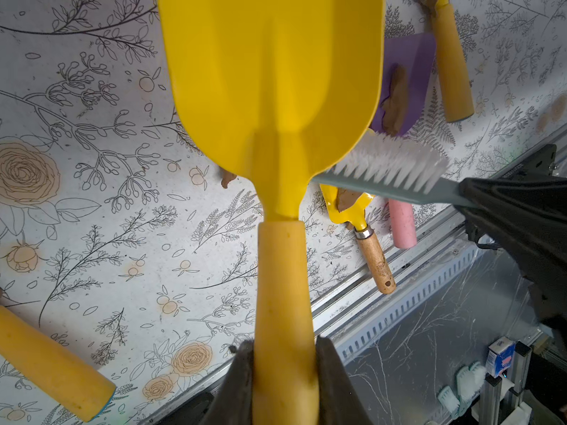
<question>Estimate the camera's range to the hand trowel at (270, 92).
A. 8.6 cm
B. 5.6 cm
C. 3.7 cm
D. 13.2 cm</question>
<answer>A</answer>
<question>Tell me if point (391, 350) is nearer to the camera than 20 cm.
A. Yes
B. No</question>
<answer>B</answer>
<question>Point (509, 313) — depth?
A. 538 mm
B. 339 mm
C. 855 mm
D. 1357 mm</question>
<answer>A</answer>
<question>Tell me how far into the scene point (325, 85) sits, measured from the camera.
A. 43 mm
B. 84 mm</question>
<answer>B</answer>
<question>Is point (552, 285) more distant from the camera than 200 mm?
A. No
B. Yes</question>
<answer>A</answer>
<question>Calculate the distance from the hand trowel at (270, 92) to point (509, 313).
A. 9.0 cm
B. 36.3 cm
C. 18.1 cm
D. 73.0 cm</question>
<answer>D</answer>
